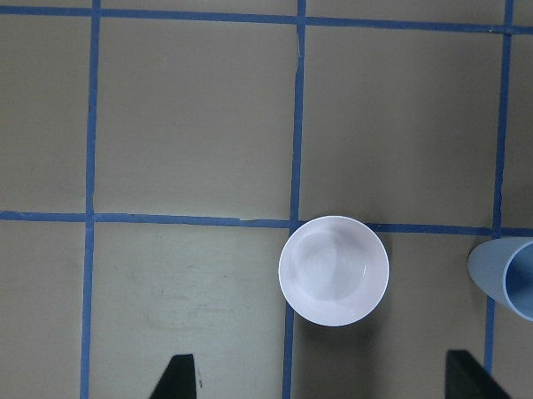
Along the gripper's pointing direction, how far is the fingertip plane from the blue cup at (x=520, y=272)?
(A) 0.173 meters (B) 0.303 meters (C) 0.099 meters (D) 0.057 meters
B
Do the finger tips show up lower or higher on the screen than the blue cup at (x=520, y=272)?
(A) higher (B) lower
B
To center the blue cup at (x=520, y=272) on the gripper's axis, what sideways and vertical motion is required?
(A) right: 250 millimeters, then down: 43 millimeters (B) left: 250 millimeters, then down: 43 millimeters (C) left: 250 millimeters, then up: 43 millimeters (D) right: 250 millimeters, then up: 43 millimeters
A
